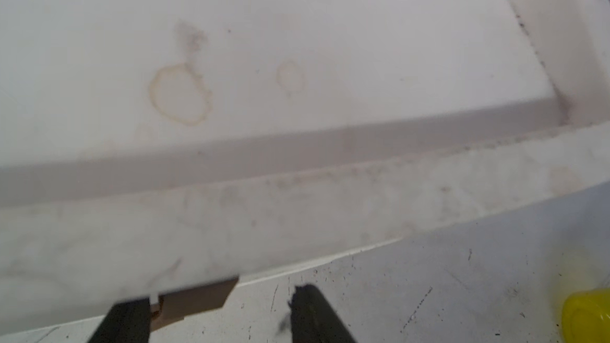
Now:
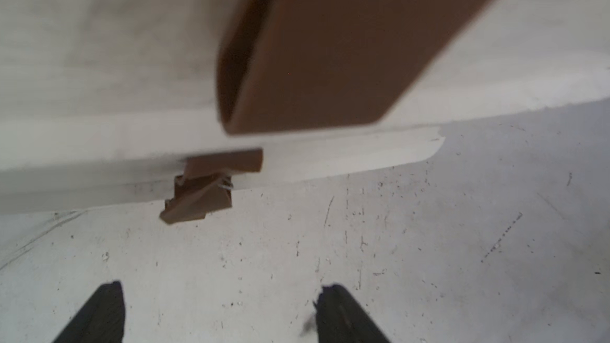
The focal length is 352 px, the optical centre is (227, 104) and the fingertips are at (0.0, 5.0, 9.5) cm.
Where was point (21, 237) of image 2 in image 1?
[26, 341]
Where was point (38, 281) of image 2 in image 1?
out of view
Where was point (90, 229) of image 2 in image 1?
[81, 329]
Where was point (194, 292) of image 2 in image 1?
out of view
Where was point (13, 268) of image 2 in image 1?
out of view
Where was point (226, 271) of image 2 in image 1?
out of view
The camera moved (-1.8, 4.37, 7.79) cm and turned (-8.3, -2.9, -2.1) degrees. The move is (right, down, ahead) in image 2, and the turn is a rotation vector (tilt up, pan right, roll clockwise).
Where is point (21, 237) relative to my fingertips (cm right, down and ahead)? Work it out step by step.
In image 1: (26, 341)
Lens distortion: small
Without the rotation = (26, 341) rotated by (8.3, 2.9, 2.1) degrees = (57, 262)
Shift in x = 57 - 21 = 36 px
Pixels from centre = 57 - 227 = -170 px
Depth = (focal length × move right - pixels from centre × move ahead) / shift = (352 × (-1.8) - (-170) × 7.79) / 36 = (-633.6 - (-1324.3)) / 36 = 690.7 / 36 = 19.2 cm
Right of the camera ≈ -11.3 cm
Down from the camera ≈ 6.8 cm
From the fingertips = (right, down, depth) - fingertips = (-11.3, 6.8, 19.2) - (0.0, 5.0, 9.5) = (-11.3, 1.8, 9.7) cm
Between the fingers? no
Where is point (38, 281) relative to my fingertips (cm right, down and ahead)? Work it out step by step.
In image 1: out of view, so can't triangulate
Depth by eye ≈ 19.3 cm
Right of the camera ≈ -10.4 cm
Down from the camera ≈ 9.1 cm
From the fingertips = (right, down, depth) - fingertips = (-10.4, 9.1, 19.3) - (0.0, 5.0, 9.5) = (-10.4, 4.1, 9.8) cm
Between the fingers? no
